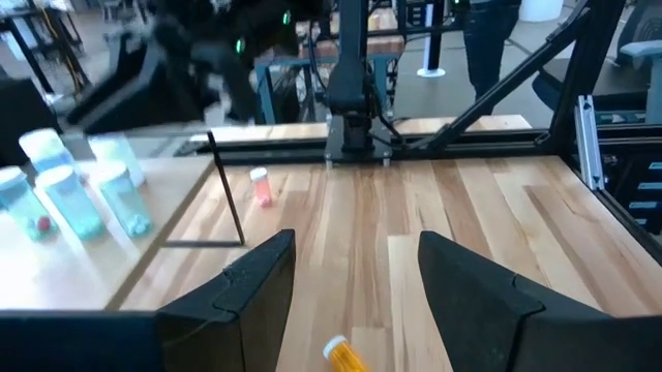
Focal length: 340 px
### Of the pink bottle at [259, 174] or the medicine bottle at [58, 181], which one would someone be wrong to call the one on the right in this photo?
the medicine bottle

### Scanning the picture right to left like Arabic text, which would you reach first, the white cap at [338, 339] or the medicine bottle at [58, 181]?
the white cap

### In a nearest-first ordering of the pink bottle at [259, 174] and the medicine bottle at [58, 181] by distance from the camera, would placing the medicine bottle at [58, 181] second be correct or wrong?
wrong

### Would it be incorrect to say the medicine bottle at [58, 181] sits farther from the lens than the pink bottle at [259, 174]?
yes

